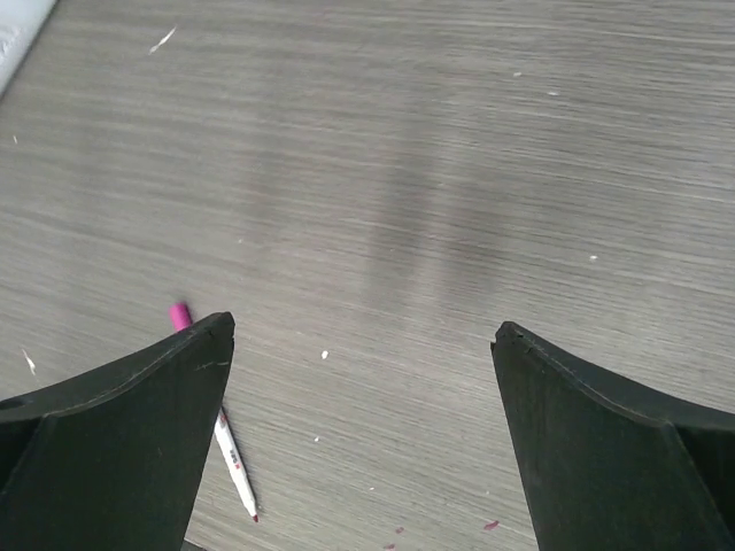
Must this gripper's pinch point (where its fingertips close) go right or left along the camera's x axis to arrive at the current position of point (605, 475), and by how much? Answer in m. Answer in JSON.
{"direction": "right", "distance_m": 0.045}

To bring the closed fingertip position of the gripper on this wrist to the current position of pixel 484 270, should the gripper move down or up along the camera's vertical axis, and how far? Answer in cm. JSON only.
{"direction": "up", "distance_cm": 2.1}

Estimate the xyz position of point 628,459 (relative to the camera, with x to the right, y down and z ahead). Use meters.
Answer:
(0.042, 0.030, 0.073)

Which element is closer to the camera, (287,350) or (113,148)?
(287,350)

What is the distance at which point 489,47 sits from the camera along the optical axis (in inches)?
9.59

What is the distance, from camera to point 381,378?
288 millimetres

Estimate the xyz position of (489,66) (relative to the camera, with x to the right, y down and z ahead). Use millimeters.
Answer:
(66, -115, 245)

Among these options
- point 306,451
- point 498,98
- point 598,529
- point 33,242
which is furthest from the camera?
point 33,242

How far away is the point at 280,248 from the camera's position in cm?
29.7

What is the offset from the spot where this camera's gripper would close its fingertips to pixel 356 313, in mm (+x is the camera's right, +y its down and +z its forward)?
(-5, 7, 138)

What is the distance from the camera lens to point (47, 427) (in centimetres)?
6.4

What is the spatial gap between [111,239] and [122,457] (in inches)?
11.84

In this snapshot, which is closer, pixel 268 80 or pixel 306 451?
pixel 268 80

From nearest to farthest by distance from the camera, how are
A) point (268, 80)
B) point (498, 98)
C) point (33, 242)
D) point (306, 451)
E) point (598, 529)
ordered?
point (598, 529), point (498, 98), point (268, 80), point (306, 451), point (33, 242)

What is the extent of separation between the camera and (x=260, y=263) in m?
0.303

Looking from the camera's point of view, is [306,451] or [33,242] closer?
[306,451]

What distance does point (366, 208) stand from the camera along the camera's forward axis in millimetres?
276

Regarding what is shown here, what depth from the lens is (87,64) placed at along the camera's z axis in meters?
0.324

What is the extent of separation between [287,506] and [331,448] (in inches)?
2.45

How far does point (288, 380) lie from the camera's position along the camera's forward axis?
309mm

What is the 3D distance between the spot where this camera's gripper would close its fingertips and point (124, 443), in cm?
7.9

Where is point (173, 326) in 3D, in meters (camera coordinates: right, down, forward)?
(-0.144, 0.038, 0.331)

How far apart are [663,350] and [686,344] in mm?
11

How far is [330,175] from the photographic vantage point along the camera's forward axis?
280mm

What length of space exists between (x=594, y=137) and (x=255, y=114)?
202mm

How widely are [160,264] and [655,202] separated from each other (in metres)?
0.318

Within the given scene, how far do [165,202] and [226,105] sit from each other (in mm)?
83
